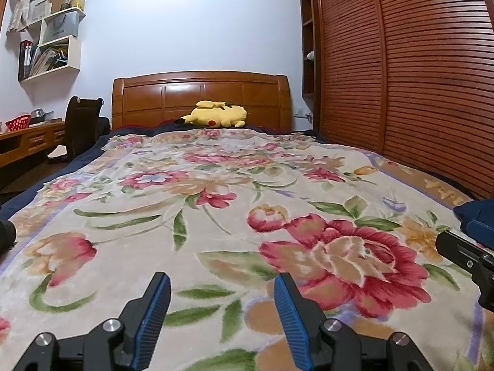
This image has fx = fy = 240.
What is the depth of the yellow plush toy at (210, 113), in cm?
164.5
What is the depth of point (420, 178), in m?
0.57
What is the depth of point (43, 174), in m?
1.10
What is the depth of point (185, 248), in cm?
35.3
